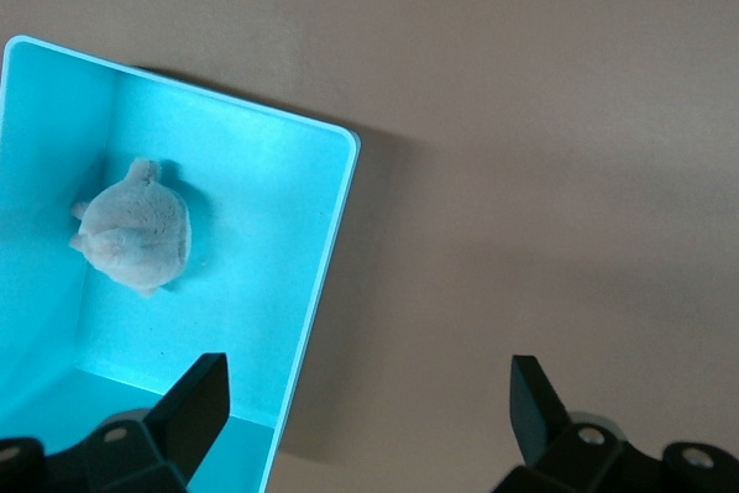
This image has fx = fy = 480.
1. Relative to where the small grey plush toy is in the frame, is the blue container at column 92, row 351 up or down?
down
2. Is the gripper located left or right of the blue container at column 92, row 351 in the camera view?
right
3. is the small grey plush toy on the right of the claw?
no
